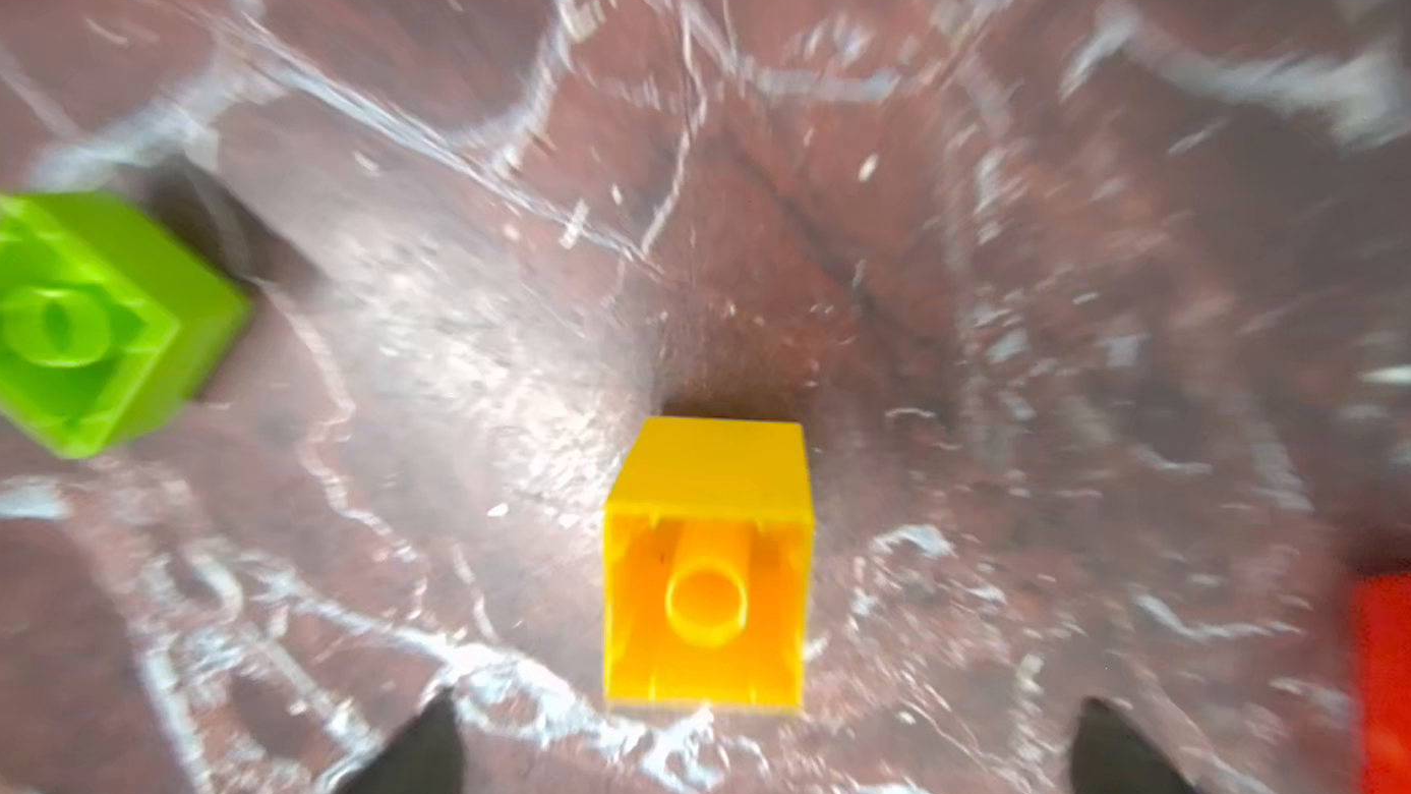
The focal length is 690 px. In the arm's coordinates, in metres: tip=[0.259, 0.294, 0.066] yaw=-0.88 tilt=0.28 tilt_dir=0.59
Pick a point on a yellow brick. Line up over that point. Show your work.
Yellow brick: pixel (703, 567)
Where the gripper would land: (764, 659)
Gap right in the picture ≈ -0.010 m
Gap up in the picture ≈ 0.016 m
Picture right, in the arm's axes = (cos(yaw), sin(yaw)) = (cos(-0.88), sin(-0.88)) = (0.637, -0.771)
Picture up, in the arm's axes = (-sin(yaw), cos(yaw)) = (0.771, 0.637)
Move = gap right × picture right + gap up × picture up = -0.010 × (0.637, -0.771) + 0.016 × (0.771, 0.637) = (0.006, 0.018) m
New position = tip + move = (0.259, 0.294) + (0.006, 0.018) = (0.265, 0.312) m
Distance to move = √(0.006² + 0.018²) = 0.019 m
Lined up to begin with (within 0.02 m)? 0.019 < 0.02, so yes
